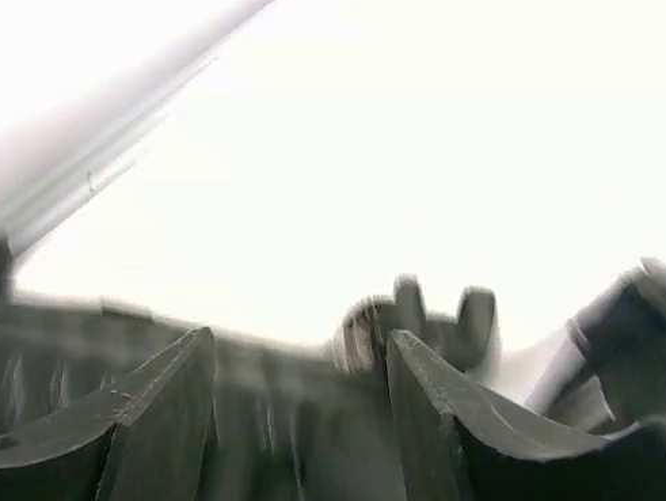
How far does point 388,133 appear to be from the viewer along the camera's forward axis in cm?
42.5

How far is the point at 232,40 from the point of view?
45.5 centimetres

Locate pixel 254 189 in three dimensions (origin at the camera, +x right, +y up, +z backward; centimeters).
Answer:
(-6.3, 4.9, -42.8)

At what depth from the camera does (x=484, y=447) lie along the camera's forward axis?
0.06m

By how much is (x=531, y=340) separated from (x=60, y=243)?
0.38 m

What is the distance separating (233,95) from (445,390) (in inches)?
15.65

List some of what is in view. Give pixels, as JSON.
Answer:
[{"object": "ribbed shell", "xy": [290, 490]}]

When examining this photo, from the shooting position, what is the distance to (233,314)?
0.41 meters

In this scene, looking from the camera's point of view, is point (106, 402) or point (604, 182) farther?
point (604, 182)

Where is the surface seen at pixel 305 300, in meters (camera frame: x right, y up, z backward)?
(-0.021, -0.039, -0.407)

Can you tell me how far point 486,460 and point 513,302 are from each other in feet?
1.15

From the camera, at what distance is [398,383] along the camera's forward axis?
0.12 m

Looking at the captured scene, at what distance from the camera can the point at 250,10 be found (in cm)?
44.7

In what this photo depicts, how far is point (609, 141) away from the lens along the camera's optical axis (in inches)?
15.99

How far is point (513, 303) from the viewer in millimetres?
391

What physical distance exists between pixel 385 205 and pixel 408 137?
58mm

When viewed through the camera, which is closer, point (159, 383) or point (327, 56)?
point (159, 383)
